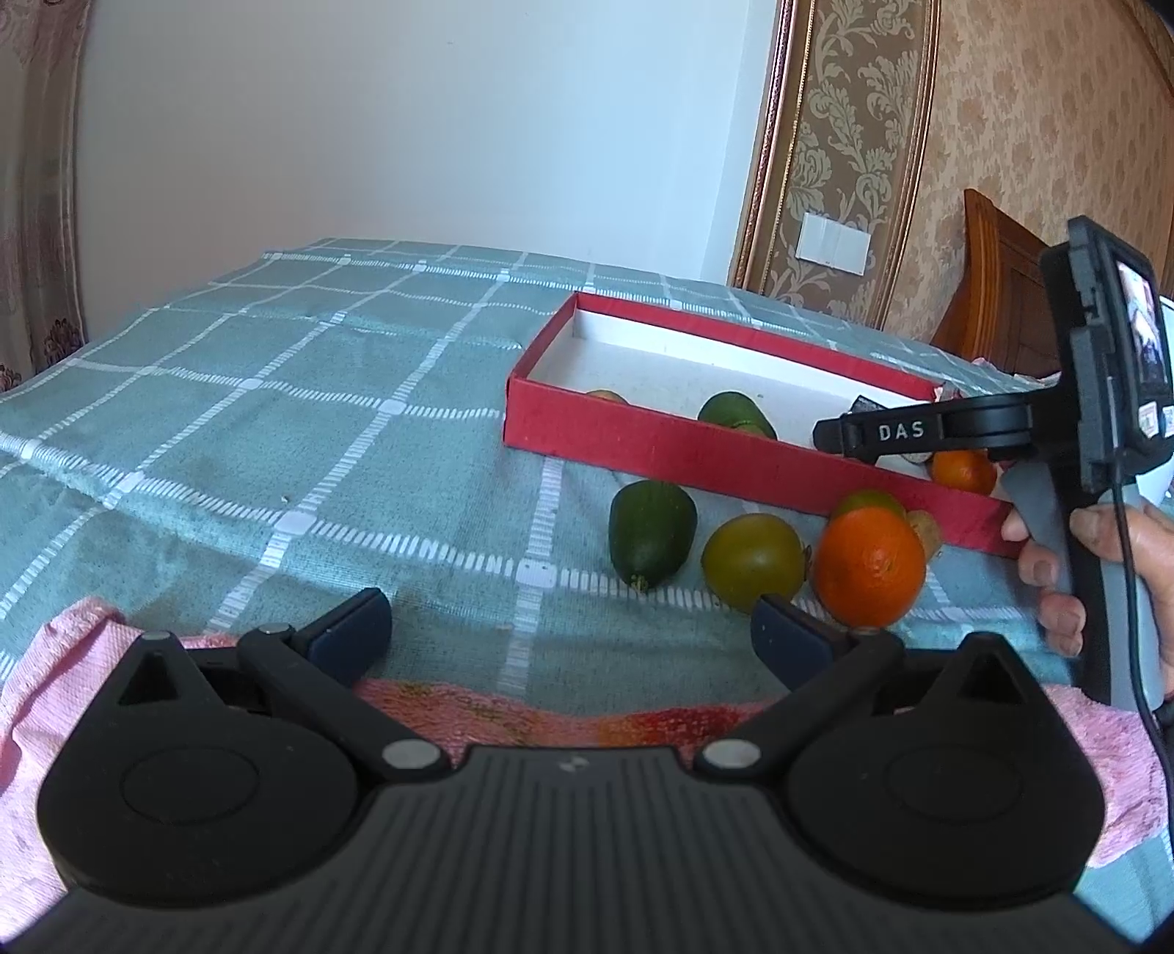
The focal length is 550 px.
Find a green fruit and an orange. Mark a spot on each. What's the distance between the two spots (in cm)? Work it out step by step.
Green fruit: pixel (654, 514), depth: about 18.2 cm
Orange: pixel (870, 558), depth: about 16.2 cm
Difference in the image plane: about 7.4 cm
Depth difference = 18.2 - 16.2 = 2.0 cm
Distance = sqrt(difference in the image plane^2 + depth difference^2) = sqrt(7.4^2 + 2.0^2) = 7.7 cm
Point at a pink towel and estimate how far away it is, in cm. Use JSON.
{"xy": [450, 717], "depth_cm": 11.9}
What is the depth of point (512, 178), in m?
0.822
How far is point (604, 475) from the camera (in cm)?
24.6
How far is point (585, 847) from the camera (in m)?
0.045
